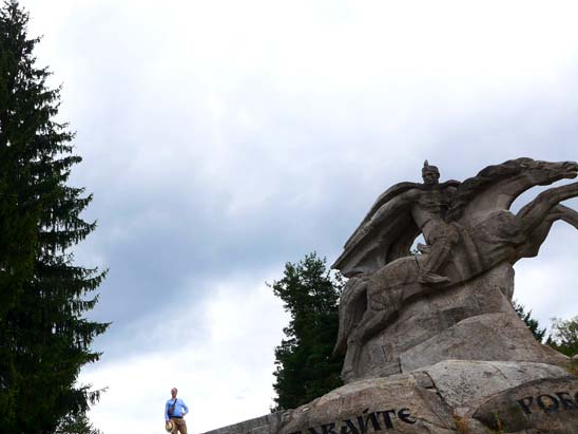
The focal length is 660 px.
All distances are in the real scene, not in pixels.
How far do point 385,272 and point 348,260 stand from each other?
1768 millimetres

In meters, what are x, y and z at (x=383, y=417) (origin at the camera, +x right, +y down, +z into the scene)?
(1.14, 2.53, 8.57)

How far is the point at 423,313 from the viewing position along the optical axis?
12550mm

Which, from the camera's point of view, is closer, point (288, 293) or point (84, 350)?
point (84, 350)

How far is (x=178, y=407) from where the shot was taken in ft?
47.9

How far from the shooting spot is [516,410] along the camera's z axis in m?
8.56

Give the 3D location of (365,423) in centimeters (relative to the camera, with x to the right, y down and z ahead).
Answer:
(92, 262, 855)

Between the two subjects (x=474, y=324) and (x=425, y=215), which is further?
(x=425, y=215)

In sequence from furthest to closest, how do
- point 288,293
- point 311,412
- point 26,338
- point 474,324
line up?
point 288,293 → point 26,338 → point 474,324 → point 311,412

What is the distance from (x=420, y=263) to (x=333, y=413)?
4.76 m

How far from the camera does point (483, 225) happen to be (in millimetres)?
12924

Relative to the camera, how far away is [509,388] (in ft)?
30.2

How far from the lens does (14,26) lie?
58.5 feet

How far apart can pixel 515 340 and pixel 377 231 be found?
423 cm

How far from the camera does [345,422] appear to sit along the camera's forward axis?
868cm

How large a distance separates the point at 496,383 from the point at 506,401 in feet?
2.52

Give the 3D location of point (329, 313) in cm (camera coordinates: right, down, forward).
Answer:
(160, 419, 2925)

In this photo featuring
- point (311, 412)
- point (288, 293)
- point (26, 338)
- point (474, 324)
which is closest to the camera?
point (311, 412)

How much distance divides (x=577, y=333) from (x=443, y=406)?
3148 centimetres

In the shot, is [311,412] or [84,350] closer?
[311,412]

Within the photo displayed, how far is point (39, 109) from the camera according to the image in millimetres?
16290

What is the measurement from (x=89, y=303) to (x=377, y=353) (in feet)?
22.0

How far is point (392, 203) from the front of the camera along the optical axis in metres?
14.3
